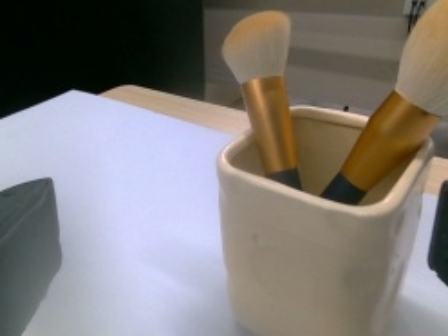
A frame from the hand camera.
Operator: What's the depth to the surface at (302, 289)?
(1) 13.8 inches
(2) 6.8 inches
Robot: (2) 6.8 inches
Operator: Report the depth value at the small brush @ (262, 87).
(1) 4.9 inches
(2) 7.5 inches
Robot: (2) 7.5 inches
Operator: What's the depth of the surface at (196, 60) in this frame?
(1) 219.6 inches
(2) 444.1 inches
(3) 53.7 inches
(4) 108.5 inches
Robot: (3) 53.7 inches
